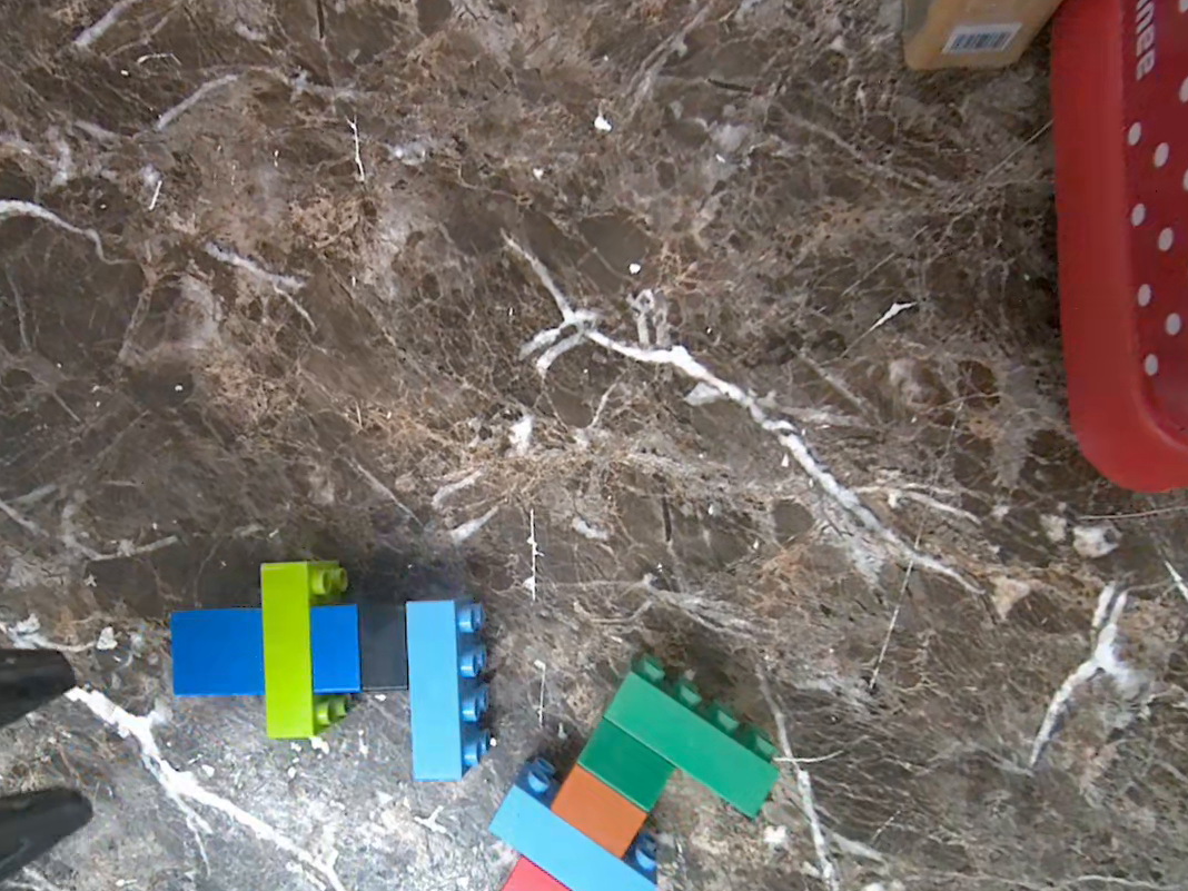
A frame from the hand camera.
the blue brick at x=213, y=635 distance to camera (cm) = 29.6
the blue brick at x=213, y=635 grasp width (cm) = 3.8
